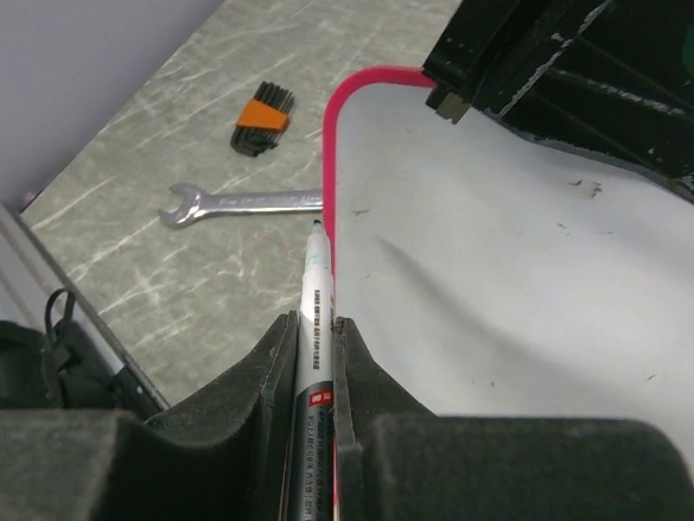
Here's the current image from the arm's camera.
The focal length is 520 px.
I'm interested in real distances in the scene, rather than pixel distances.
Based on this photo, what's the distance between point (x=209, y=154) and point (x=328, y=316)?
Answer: ~39.9 cm
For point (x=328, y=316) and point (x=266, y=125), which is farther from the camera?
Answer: Point (x=266, y=125)
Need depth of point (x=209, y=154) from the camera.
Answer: ~50.0 cm
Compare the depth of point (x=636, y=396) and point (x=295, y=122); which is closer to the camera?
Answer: Point (x=636, y=396)
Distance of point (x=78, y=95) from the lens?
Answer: ~55.6 cm
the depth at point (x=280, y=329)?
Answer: ~13.4 cm
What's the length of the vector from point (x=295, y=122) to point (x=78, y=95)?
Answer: ~26.1 cm
